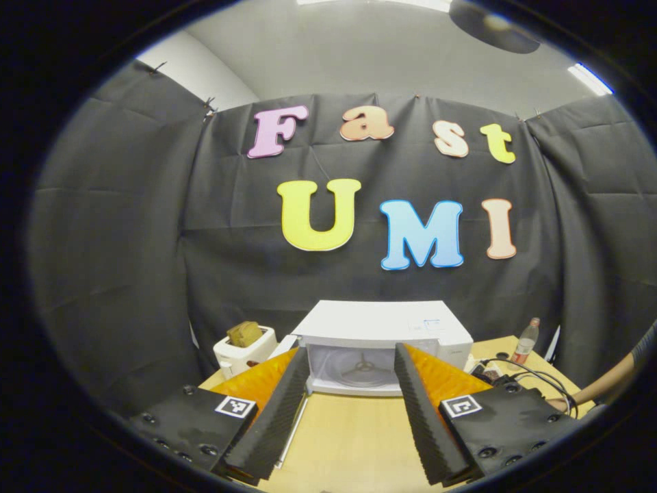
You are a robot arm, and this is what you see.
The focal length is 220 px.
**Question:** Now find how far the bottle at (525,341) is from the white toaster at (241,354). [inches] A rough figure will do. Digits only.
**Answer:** 34

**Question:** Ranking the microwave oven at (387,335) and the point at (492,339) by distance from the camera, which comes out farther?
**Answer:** point at (492,339)

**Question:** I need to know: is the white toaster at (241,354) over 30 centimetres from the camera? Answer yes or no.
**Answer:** yes

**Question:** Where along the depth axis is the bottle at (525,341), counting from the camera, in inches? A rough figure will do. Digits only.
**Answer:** 16

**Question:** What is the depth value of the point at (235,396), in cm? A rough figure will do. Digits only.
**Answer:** 7

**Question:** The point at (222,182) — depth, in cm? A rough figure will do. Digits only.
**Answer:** 92

